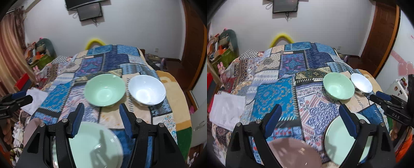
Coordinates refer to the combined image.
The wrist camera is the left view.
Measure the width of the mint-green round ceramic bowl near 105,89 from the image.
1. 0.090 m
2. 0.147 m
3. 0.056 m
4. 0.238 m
2
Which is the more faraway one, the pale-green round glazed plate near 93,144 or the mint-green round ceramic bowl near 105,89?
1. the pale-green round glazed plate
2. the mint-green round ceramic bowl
2
